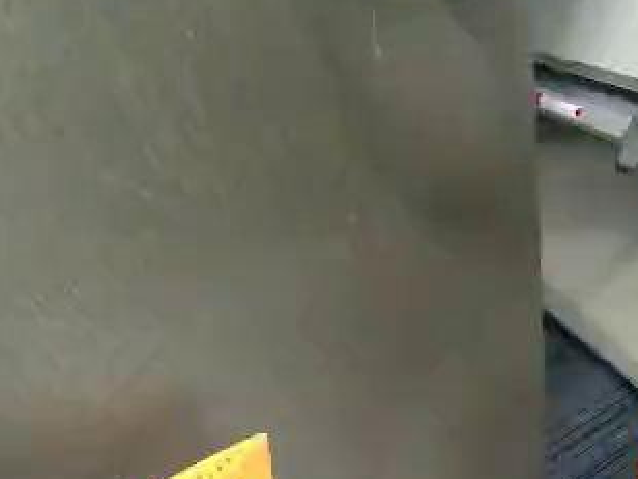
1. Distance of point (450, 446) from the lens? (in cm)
approx. 33.6 cm
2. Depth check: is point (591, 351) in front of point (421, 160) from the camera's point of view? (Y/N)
N
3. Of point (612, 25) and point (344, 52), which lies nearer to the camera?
point (344, 52)
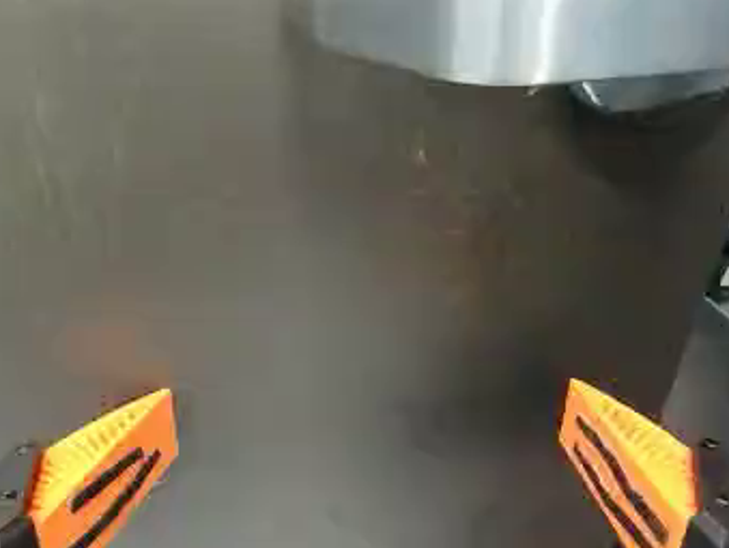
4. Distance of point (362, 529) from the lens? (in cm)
approx. 24.1 cm
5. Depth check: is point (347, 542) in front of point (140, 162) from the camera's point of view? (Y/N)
N
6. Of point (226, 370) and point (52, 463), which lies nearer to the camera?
point (52, 463)
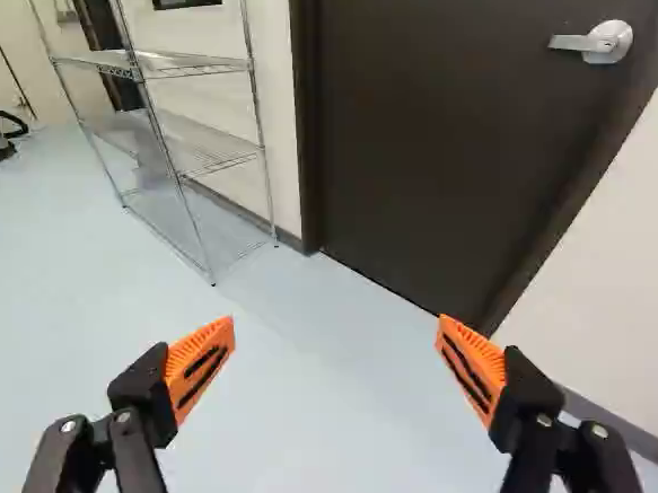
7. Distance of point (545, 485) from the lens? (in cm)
approx. 7.7 cm
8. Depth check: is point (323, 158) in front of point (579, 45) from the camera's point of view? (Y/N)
N
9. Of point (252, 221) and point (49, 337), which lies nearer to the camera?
point (49, 337)
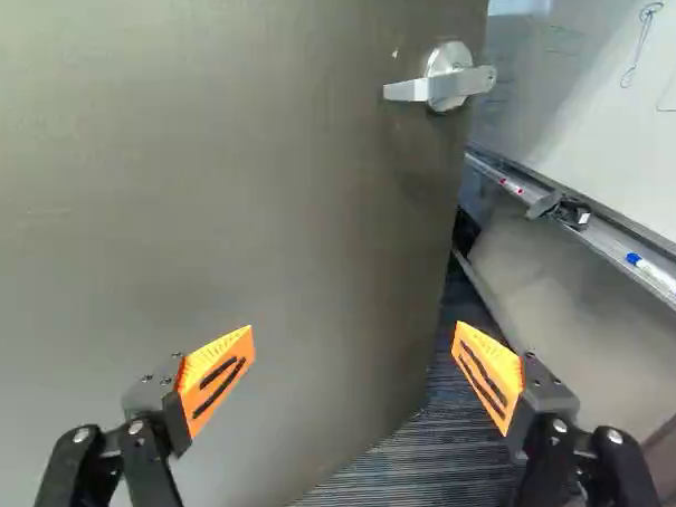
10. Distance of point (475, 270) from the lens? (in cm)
approx. 152.3 cm
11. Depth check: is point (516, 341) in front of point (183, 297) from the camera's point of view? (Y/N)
N
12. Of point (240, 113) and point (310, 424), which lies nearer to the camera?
point (240, 113)
